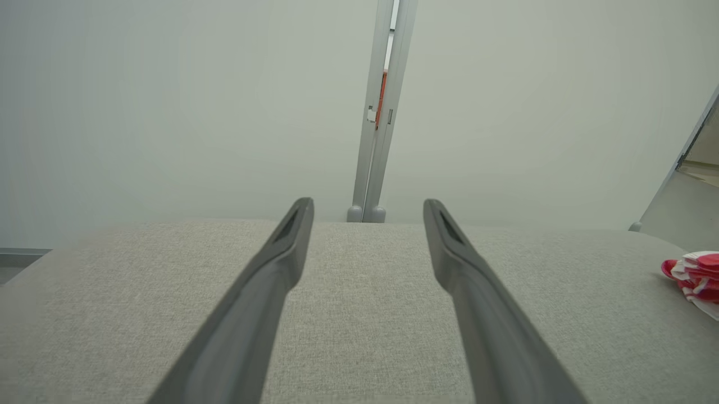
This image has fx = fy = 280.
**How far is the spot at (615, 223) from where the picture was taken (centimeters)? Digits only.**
89.9

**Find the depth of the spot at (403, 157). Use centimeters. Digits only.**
70.3

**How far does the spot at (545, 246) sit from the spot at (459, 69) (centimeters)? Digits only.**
42.2

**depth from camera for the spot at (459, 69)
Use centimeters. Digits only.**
62.5

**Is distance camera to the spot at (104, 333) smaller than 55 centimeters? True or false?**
true

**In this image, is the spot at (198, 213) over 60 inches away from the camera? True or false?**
false

